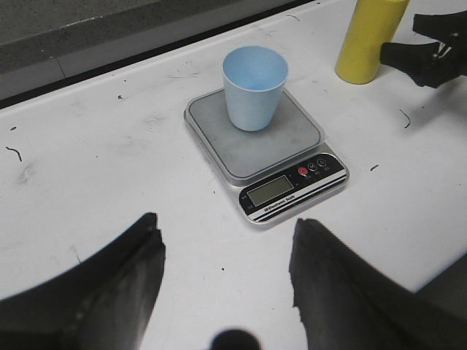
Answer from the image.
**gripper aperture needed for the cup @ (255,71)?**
0.065 m

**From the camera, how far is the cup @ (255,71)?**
0.437 m

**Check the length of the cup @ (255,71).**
0.099 m

